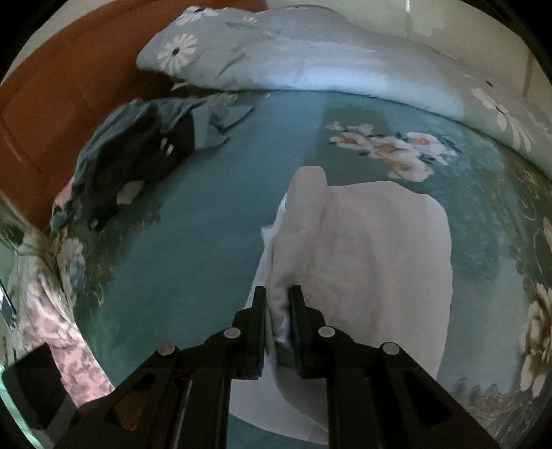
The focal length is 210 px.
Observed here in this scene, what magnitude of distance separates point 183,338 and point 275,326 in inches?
5.76

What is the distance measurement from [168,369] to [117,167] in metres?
0.34

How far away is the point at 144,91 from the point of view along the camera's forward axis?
0.54 meters

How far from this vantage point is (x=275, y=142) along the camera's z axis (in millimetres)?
334

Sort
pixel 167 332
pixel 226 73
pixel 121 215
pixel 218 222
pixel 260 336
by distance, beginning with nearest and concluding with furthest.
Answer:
pixel 260 336
pixel 167 332
pixel 218 222
pixel 121 215
pixel 226 73

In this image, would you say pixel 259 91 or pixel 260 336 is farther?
pixel 259 91

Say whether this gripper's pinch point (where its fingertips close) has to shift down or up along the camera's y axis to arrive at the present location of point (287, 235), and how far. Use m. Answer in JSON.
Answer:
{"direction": "up", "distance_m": 0.038}

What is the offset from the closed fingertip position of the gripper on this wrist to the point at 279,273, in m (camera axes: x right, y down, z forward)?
(0.002, -0.013, 0.004)

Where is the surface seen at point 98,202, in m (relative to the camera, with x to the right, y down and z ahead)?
(-0.305, -0.059, 0.269)

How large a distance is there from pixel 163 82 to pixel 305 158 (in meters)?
0.73

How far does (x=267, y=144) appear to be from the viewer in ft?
1.10

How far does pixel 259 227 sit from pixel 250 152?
0.15 metres

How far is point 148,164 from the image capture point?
30.8 centimetres

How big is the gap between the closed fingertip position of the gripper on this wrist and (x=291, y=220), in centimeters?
5.4

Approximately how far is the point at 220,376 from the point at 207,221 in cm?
23.6

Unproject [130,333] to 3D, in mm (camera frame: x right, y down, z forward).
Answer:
(-190, 127, 209)

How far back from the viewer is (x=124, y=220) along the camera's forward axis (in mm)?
319

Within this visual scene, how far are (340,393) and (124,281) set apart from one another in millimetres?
316

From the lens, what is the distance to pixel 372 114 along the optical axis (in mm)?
334

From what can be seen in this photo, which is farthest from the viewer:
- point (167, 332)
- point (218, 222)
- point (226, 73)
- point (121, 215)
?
point (226, 73)

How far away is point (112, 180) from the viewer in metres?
0.27

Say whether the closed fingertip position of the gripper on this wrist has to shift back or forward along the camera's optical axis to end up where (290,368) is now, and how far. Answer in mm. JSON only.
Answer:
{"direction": "back", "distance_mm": 25}

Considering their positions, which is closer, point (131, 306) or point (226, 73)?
point (131, 306)

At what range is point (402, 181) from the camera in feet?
0.81

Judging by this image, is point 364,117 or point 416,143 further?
point 364,117

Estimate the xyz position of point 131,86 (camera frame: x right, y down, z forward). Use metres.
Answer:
(-0.519, -0.544, 0.486)

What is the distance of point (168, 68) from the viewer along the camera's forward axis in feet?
1.46
